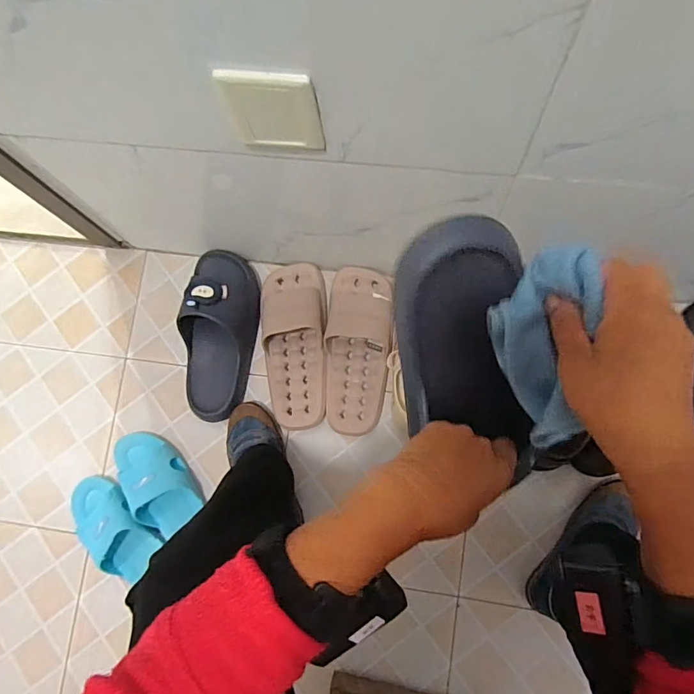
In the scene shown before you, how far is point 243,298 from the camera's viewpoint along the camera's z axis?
78.1 cm

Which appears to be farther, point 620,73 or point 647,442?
point 620,73

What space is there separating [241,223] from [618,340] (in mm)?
698

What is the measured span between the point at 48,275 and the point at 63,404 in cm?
24.4

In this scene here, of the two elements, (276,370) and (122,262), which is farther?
(122,262)

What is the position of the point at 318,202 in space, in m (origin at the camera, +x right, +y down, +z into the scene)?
(-0.045, -0.231, 0.789)

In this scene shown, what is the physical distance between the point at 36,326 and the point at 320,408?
54.7cm

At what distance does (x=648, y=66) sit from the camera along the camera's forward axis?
0.710 meters

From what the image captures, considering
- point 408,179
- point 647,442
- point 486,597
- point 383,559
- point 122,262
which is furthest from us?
point 122,262

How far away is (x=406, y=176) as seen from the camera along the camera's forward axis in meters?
0.784

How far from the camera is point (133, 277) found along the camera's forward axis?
862 mm

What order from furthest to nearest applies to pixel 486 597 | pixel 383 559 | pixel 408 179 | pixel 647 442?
pixel 408 179
pixel 486 597
pixel 383 559
pixel 647 442

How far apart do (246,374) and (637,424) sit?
638 mm

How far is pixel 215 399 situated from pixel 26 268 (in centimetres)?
46.6

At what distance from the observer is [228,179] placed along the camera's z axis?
2.596 ft

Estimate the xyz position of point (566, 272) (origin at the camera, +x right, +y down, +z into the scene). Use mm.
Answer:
(133, -44, 282)

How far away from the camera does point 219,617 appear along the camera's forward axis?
23.7 cm

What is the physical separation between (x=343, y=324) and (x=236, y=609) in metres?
0.565

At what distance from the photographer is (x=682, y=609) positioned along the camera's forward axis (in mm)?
209

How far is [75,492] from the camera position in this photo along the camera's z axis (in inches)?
29.54

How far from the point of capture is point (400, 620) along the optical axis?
0.669 m

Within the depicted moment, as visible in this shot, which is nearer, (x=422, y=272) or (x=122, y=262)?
(x=422, y=272)

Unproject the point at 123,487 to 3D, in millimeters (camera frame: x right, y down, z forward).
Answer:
(-358, 228, 724)
